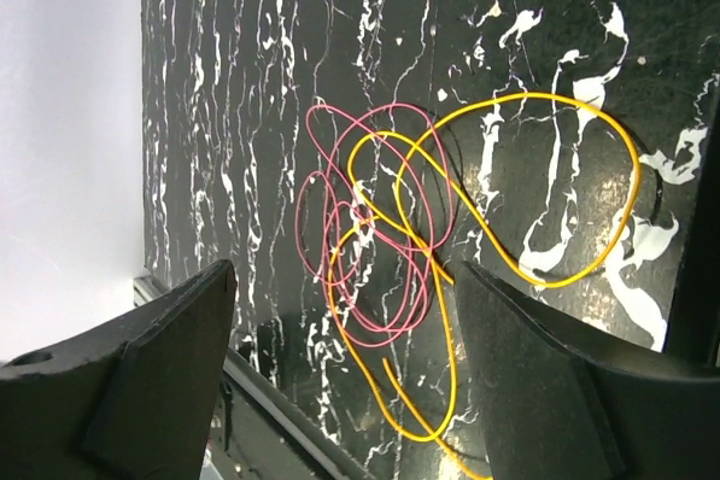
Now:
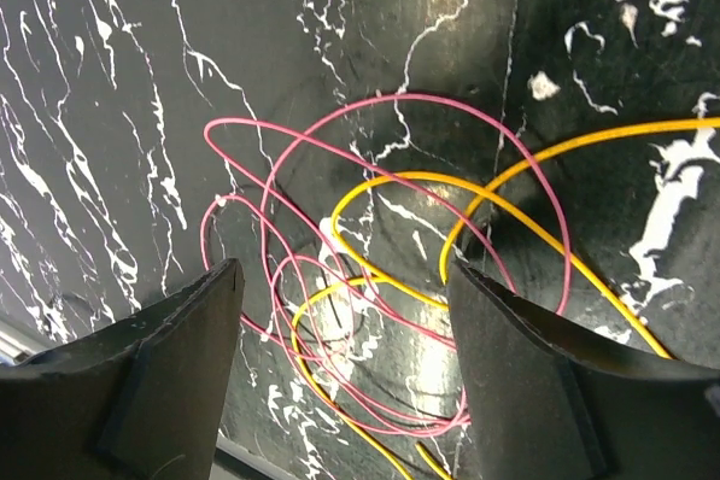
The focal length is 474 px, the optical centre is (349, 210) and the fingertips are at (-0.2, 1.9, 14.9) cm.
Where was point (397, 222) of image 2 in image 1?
[386, 178]
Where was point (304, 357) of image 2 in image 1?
[331, 284]
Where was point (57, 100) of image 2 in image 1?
[253, 131]
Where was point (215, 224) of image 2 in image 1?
[306, 196]
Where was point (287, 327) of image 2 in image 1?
[328, 266]
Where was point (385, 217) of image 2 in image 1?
[381, 176]
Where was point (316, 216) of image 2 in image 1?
[353, 181]
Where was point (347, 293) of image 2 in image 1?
[360, 232]
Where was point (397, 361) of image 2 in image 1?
[379, 282]
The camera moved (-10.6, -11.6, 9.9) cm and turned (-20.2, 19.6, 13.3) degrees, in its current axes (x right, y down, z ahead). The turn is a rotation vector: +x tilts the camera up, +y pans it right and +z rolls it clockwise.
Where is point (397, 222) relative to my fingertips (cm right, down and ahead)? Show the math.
Match in image 1: (386, 178)
Lens distortion: small
With the camera's turn undone = (386, 178) rotated by (20.2, -19.6, -13.3) degrees = (185, 5)
Parallax in y = 5 - 222 = -217 px
Pixels from centre = 5 - 210 = -205 px
Depth = (focal length * move down - pixels from centre * move ahead) / parallax = (474 * (-11.6) - (-205) * 9.9) / (-217) = (-5498.4 - (-2029.5)) / (-217) = -3468.9 / (-217) = 16.0 cm
Right of the camera = (x - centre x) * depth / focal length = (397 - 349) * 16.0 / 474 = 1.6 cm
Down from the camera = (y - centre y) * depth / focal length = (222 - 210) * 16.0 / 474 = 0.4 cm
From the fingertips = (right, down, depth) - fingertips = (1.6, 0.4, 16.0) - (-0.2, 1.9, 14.9) = (1.8, -1.5, 1.1) cm
Would closing now pinch that exact spot? no
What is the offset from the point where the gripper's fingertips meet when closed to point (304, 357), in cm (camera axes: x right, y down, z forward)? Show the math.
Match in image 1: (331, 284)
Lens distortion: small
With the camera's turn undone = (331, 284) rotated by (20.2, -19.6, -13.3) degrees = (158, 137)
Parallax in y = 137 - 357 = -220 px
Pixels from centre = 137 - 210 = -73 px
Depth = (focal length * move down - pixels from centre * move ahead) / parallax = (474 * (-11.6) - (-73) * 9.9) / (-220) = (-5498.4 - (-722.7)) / (-220) = -4775.7 / (-220) = 21.7 cm
Right of the camera = (x - centre x) * depth / focal length = (304 - 349) * 21.7 / 474 = -2.1 cm
Down from the camera = (y - centre y) * depth / focal length = (357 - 210) * 21.7 / 474 = 6.7 cm
From the fingertips = (right, down, depth) - fingertips = (-2.1, 6.7, 21.7) - (-0.2, 1.9, 14.9) = (-1.9, 4.8, 6.8) cm
Would closing now pinch that exact spot? no
